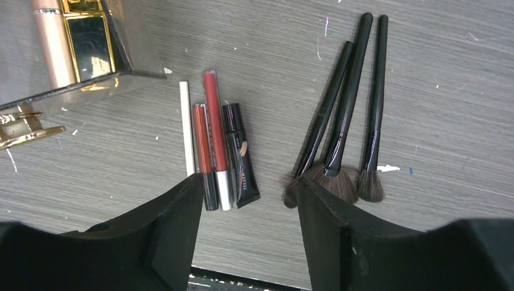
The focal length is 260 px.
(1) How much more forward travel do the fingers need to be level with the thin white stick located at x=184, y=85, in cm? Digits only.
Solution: 11.8
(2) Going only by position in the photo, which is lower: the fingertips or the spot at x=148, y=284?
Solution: the spot at x=148, y=284
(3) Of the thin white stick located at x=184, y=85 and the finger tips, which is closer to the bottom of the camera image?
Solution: the finger tips
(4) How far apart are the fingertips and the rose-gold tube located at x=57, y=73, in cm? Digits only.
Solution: 12.6
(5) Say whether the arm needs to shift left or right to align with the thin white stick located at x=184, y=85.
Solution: left
